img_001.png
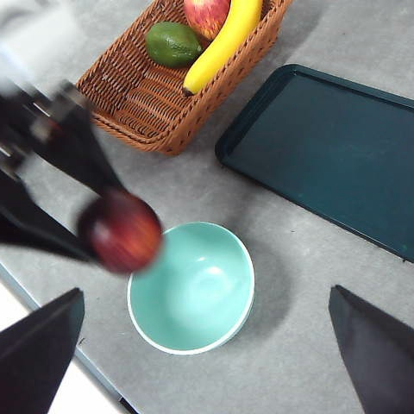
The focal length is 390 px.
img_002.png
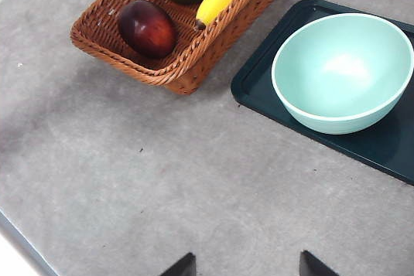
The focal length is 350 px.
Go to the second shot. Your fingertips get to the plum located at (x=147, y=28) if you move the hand 4 inches to the left, 4 inches up and 13 inches forward.
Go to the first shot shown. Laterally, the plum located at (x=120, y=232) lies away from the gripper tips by 2 inches to the left.
